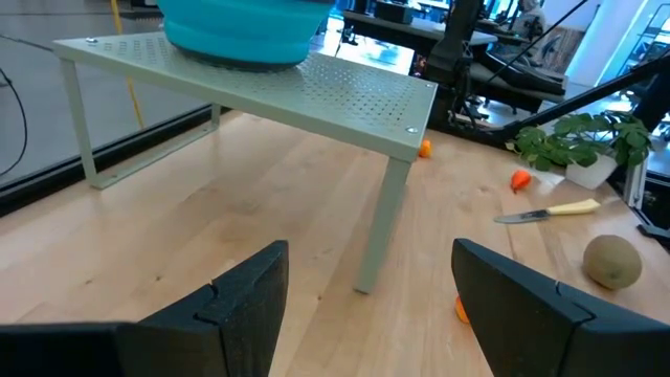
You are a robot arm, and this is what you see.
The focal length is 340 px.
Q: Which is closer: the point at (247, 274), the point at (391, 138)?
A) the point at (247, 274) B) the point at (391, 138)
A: A)
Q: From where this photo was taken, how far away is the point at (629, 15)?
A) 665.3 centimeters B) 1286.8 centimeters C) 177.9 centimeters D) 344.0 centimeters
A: D)
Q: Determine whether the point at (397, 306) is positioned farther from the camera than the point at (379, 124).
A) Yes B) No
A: A)
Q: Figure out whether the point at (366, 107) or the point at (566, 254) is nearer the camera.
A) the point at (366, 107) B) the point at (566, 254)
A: A)
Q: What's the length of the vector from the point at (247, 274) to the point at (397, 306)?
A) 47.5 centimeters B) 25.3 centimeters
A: B)
